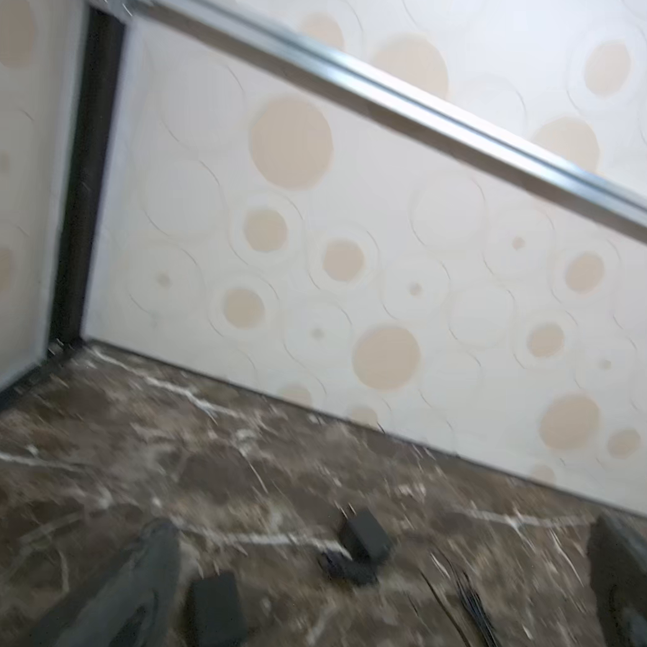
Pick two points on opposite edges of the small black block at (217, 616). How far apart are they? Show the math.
Physical size ≈ 4.4 cm
Opposite edges: (183, 625), (243, 611)
Size in the image = √((243 - 183)² + (625 - 611)²) = 62 px
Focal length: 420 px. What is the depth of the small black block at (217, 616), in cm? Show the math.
Depth = focal length × physical size / size in the image = 420 × 4.4 / 62 = 29.8 cm
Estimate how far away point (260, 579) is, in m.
0.376
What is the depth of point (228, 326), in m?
0.606
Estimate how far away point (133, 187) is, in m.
0.536
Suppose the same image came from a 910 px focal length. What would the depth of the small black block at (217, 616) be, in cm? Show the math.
Depth = focal length × physical size / size in the image = 910 × 4.4 / 62 = 64.6 cm
